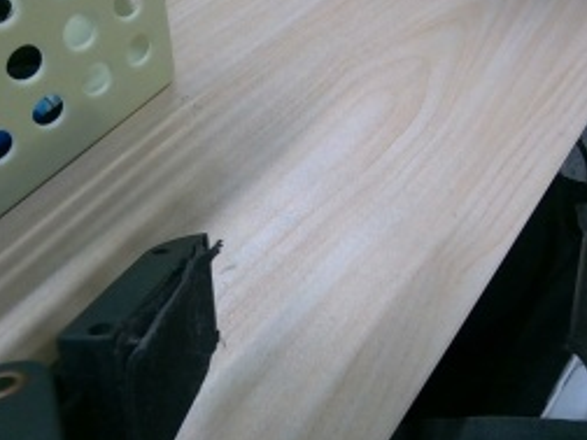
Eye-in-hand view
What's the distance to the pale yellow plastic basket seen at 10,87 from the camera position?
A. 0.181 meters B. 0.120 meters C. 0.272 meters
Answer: B. 0.120 meters
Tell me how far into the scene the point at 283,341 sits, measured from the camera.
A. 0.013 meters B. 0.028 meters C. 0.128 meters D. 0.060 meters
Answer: C. 0.128 meters
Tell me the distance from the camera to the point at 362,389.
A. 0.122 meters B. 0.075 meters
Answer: A. 0.122 meters
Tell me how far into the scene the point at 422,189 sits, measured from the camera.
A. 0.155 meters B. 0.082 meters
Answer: A. 0.155 meters
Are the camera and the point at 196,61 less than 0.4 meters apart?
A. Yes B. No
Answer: A. Yes
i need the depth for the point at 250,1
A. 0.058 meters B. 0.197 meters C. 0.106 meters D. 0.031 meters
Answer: B. 0.197 meters
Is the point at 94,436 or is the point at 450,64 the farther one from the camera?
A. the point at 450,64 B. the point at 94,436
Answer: A. the point at 450,64
